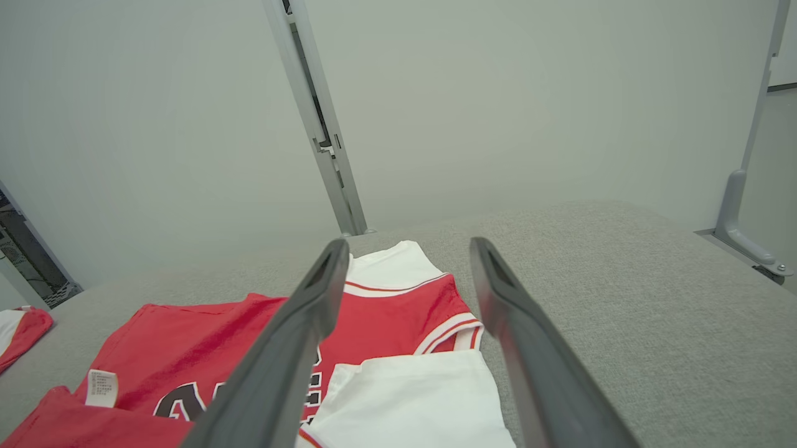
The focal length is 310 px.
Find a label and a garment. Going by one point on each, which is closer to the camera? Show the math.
Label: pixel (103, 383), depth ≈ 26.1 cm
Garment: pixel (419, 402), depth ≈ 22.0 cm
Comparison: 22.0 < 26.1
Closer to the camera: garment
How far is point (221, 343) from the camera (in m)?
0.319
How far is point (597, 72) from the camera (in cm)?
64.9
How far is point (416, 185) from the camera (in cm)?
78.3
